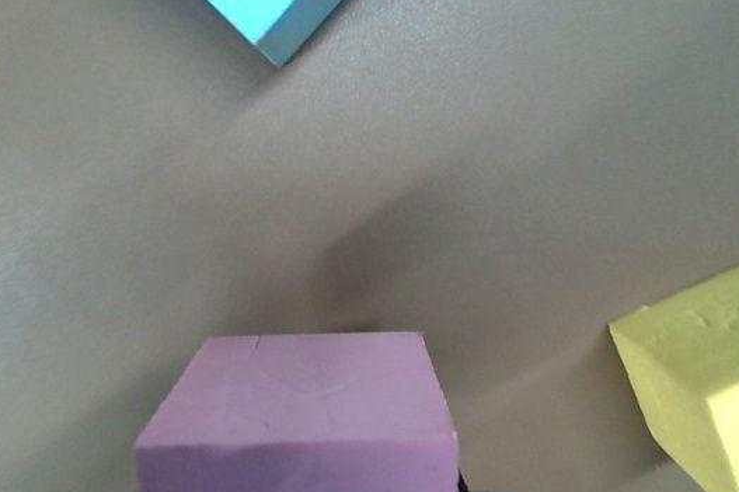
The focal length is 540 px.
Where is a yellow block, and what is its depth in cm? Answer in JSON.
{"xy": [708, 355], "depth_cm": 17.3}
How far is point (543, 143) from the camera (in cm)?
19.2
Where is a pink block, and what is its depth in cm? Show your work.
Position in the image: (297, 456)
Endpoints: (138, 462), (457, 462)
Size in pixels = 457 - 138 = 319 px
Real size ≈ 6.2 cm
Depth = focal length * real size / size in pixels = 540 * 6.2 / 319 = 10.5 cm
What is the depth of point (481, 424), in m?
0.220
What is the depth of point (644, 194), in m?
0.199
